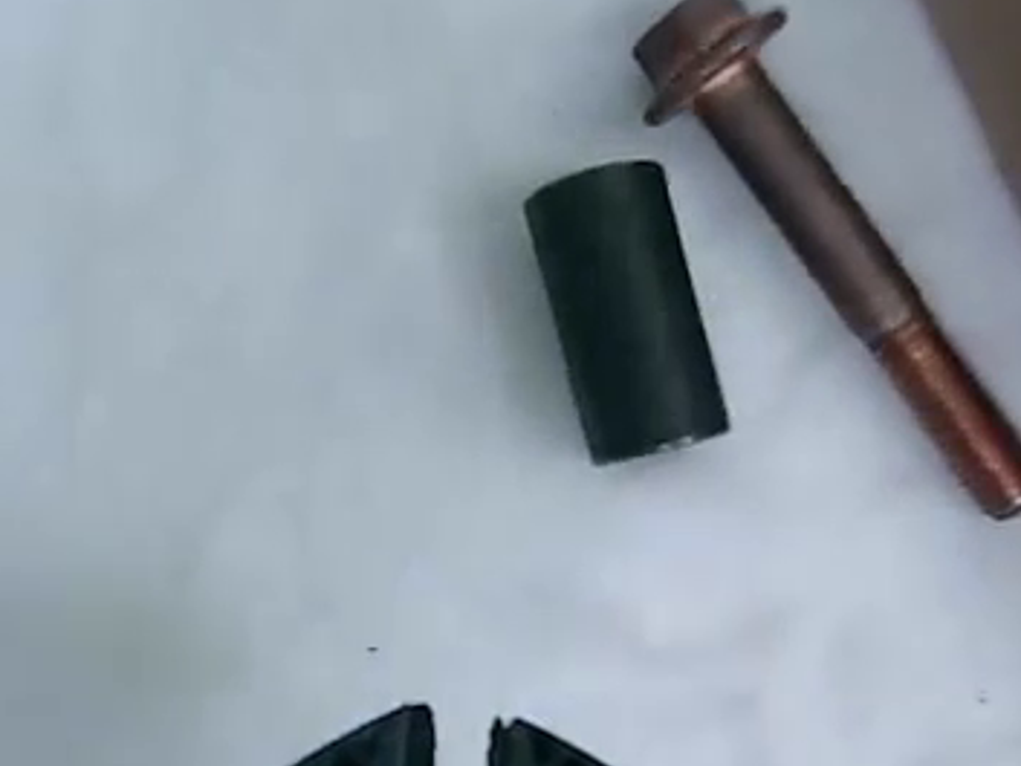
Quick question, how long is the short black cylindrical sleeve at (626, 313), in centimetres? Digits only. 3.5
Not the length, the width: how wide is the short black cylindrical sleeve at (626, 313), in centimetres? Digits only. 1.8
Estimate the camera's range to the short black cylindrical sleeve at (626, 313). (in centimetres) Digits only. 16.0
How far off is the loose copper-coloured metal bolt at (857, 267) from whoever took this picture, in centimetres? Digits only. 16.7
